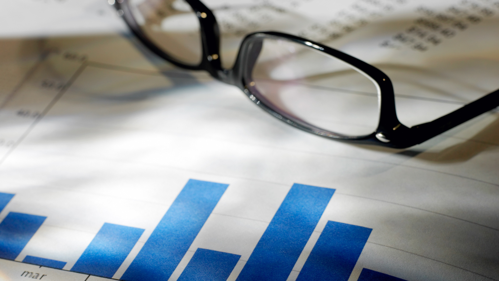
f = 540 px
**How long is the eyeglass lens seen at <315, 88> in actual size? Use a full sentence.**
The real-world length of the eyeglass lens seen at <315, 88> comes to approximately 4.7 cm.

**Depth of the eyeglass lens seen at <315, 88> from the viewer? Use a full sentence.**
The eyeglass lens seen at <315, 88> lies at roughly 19.1 cm from the camera.

